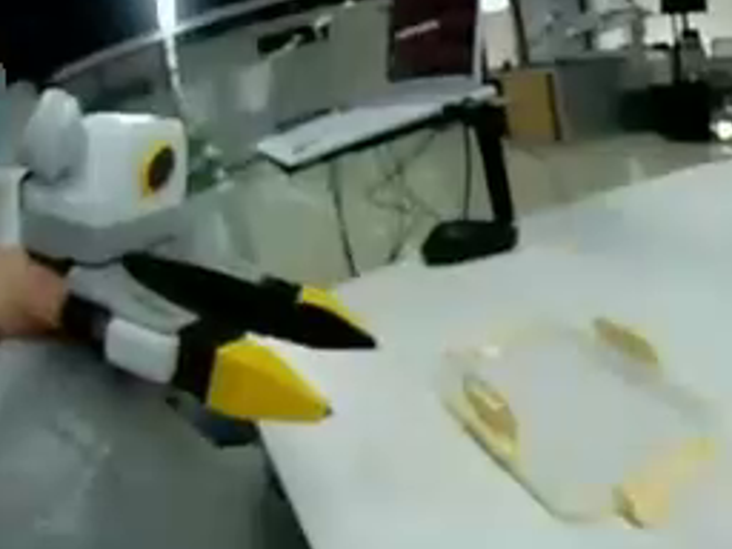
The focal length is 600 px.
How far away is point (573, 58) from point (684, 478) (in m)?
4.876

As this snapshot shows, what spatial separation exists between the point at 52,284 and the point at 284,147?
21.83 inches

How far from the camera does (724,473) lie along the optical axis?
0.774 ft

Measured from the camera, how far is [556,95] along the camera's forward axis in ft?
14.904

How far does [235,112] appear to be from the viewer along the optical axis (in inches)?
211.23

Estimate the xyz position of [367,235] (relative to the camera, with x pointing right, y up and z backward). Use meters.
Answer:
(0.001, 0.070, -1.104)

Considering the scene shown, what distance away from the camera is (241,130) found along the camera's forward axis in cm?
539.7

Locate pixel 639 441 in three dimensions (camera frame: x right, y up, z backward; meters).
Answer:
(0.139, -0.083, -0.278)

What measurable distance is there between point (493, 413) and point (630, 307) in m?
0.183

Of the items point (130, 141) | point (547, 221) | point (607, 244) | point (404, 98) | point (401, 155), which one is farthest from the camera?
point (401, 155)

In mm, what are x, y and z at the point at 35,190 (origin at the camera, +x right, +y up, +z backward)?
(-157, 47, -257)

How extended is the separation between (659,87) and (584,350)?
4975mm

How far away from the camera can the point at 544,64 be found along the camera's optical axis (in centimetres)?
467.4

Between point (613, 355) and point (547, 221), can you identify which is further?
point (547, 221)

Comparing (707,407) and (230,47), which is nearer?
(707,407)

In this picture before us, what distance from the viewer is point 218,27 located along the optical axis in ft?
17.009

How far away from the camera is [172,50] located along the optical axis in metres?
5.199

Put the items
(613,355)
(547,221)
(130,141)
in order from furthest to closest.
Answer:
(547,221) > (613,355) > (130,141)

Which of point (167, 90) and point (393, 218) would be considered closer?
point (393, 218)

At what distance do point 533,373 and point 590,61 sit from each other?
4.800 meters

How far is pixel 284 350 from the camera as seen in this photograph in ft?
1.706

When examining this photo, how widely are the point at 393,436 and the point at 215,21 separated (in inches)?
220.70

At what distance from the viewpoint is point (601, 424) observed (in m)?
0.301
